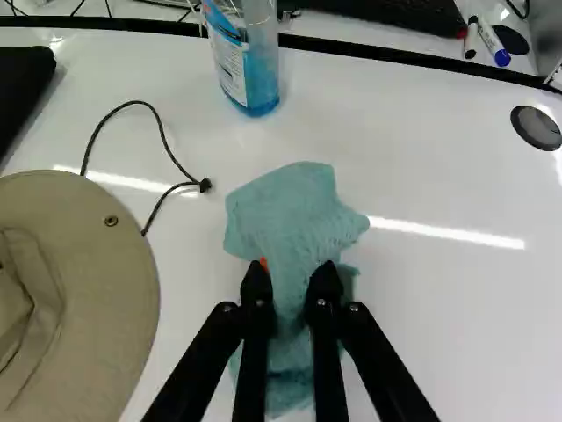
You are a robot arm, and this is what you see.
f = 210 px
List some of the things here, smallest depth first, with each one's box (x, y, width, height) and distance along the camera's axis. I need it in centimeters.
- blue liquid bottle: [204, 0, 75, 116], 20.2 cm
- whiteboard marker: [478, 17, 33, 50], 34.6 cm
- whiteboard marker: [464, 16, 15, 44], 35.4 cm

